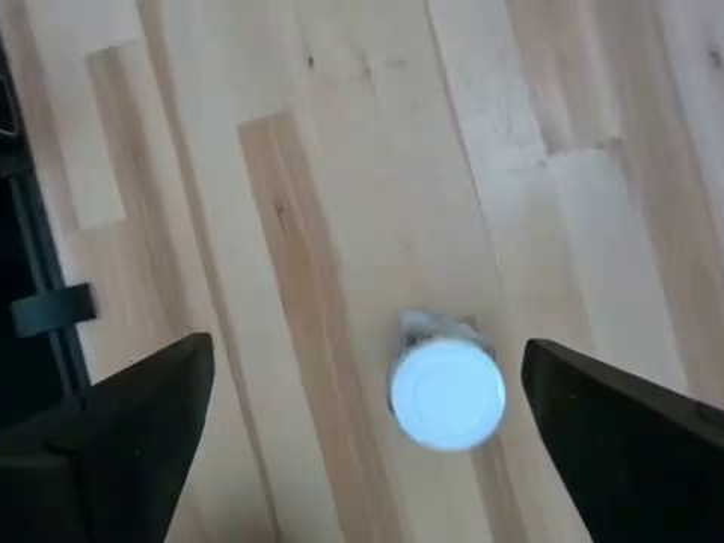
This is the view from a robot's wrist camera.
The range from the camera to the white lid located at column 447, row 395 is 192 millimetres.
The distance between the camera and the spot at column 359, row 172 comes out to 303 millimetres.
The spot at column 714, row 124 appears at a camera distance of 290 millimetres.
In this image, the depth of the spot at column 104, row 510 is roughly 62 millimetres.
